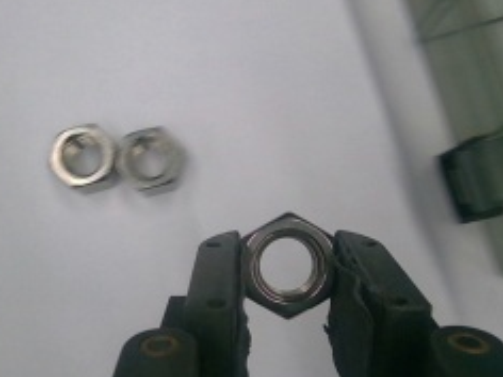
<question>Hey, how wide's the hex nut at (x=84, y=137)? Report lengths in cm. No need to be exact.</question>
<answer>2 centimeters</answer>
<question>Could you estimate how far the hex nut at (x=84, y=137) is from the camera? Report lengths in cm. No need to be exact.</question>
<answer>16 centimeters</answer>
